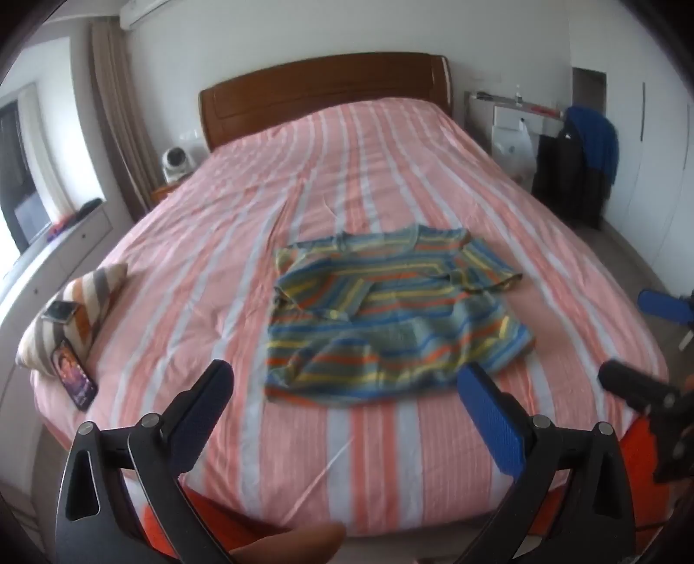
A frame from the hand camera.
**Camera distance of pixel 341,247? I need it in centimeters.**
55.8 centimeters

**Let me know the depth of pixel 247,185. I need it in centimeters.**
96.0 centimeters

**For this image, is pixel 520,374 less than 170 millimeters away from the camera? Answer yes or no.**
no

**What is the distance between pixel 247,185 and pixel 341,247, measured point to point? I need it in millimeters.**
637 millimeters

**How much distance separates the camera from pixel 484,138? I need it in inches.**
57.1 inches

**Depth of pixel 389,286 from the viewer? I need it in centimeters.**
44.9 centimeters

